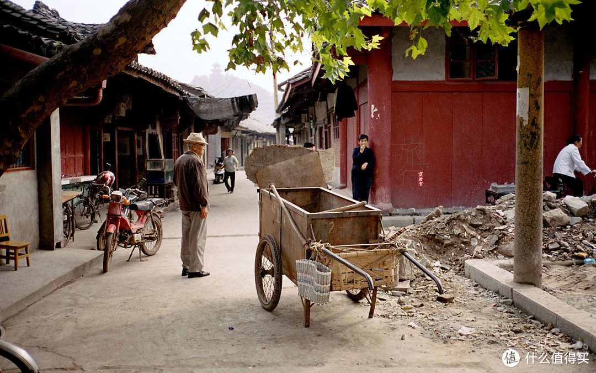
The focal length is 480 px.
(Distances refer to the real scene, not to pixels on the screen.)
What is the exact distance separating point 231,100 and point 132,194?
7.84 meters

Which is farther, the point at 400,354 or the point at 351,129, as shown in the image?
the point at 351,129

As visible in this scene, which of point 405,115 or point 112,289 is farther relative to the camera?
point 405,115

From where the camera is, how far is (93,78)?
333 cm

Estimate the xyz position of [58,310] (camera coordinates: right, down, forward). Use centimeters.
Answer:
(-241, 124, 488)

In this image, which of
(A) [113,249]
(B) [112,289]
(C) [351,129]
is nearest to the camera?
(B) [112,289]

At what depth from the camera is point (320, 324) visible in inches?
175

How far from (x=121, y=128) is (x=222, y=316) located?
10120 mm

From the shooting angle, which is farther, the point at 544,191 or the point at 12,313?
the point at 544,191

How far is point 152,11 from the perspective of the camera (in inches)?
129

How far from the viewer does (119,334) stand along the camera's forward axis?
4.22 m

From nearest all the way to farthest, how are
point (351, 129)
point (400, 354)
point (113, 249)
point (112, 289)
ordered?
point (400, 354)
point (112, 289)
point (113, 249)
point (351, 129)

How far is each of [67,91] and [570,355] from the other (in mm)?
4094

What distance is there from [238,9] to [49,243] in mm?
4982

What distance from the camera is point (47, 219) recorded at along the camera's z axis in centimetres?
721

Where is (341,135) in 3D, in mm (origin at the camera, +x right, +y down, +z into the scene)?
(1329, -1554, 14672)

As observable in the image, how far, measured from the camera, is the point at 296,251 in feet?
14.1

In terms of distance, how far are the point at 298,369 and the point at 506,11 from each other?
12.6 feet

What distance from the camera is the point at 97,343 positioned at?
4.01 meters

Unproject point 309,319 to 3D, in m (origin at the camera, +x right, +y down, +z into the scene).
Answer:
(0.10, 1.19, 4.33)

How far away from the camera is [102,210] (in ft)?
38.9

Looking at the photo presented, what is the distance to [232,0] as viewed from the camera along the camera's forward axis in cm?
421

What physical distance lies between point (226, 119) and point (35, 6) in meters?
8.55
